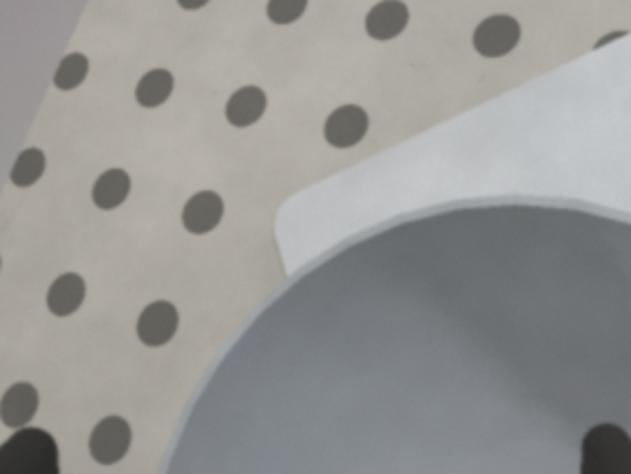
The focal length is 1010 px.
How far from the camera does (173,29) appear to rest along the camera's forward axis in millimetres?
440

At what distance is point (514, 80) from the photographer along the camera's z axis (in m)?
0.365

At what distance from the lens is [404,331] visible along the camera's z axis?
1.029 feet

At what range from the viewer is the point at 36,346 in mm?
412

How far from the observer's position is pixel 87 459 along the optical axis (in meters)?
0.384

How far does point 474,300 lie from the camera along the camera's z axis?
306mm

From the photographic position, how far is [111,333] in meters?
0.399
